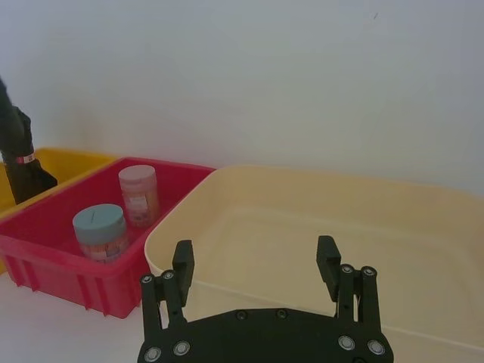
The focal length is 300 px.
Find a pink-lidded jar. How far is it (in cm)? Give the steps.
Location: (137, 178)
Endpoints: (123, 198), (157, 193)
Apparent size = √((157 - 123)² + (198 - 193)²) = 34 px
Physical size ≈ 4.7 cm
Depth = focal length × physical size / apparent size = 300 × 4.7 / 34 = 41.5 cm
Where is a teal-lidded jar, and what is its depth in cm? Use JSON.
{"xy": [100, 224], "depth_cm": 30.3}
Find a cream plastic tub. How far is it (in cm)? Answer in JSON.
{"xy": [254, 221], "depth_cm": 46.1}
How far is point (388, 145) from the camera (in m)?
0.42
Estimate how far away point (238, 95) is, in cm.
44.6
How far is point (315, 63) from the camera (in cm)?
39.8
